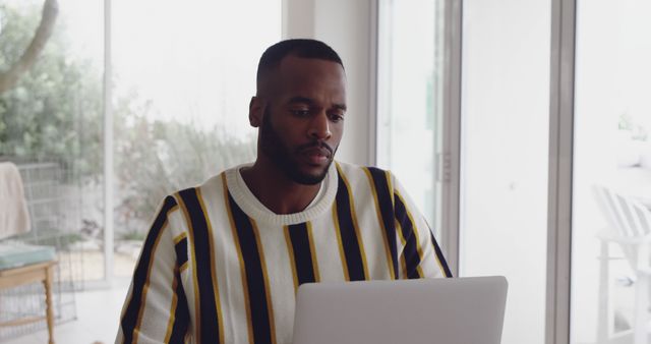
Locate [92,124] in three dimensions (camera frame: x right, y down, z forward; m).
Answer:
(-1.45, -0.29, 4.66)

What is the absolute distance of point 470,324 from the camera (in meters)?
0.94

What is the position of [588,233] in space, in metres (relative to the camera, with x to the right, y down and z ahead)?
(0.82, 0.19, 2.35)

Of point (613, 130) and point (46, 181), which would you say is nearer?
point (613, 130)

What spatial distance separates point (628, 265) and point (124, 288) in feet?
11.5

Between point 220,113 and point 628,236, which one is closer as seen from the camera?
point 628,236

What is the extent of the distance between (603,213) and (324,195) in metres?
1.33

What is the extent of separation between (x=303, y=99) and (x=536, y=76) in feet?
5.13

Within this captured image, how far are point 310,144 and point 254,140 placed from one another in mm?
3542

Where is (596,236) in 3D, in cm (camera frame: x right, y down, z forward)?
(84, 20, 232)

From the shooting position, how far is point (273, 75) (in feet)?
4.03

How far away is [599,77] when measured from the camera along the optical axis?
2.28m

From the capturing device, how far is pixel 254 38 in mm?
4734

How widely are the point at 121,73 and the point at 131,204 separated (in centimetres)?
84

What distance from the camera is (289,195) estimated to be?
1.23 m

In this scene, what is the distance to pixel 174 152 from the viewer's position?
482 cm

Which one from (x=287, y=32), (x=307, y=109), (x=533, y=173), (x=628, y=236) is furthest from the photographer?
(x=287, y=32)

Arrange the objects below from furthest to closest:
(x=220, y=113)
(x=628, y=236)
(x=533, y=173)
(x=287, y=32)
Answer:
(x=220, y=113)
(x=287, y=32)
(x=533, y=173)
(x=628, y=236)

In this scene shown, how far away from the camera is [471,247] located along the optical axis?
120 inches

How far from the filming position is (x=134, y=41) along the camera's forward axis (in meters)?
4.78

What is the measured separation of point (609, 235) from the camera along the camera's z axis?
2.27 metres

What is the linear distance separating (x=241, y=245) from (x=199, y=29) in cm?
383

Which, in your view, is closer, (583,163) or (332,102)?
(332,102)
